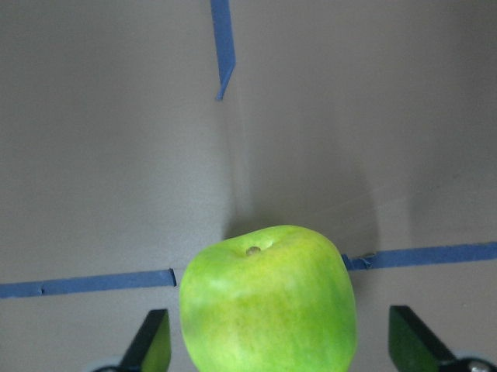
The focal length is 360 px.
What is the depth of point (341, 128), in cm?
19.4
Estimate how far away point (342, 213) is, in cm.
20.0
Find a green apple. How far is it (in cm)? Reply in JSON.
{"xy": [268, 304], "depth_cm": 13.8}
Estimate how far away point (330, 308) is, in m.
0.143
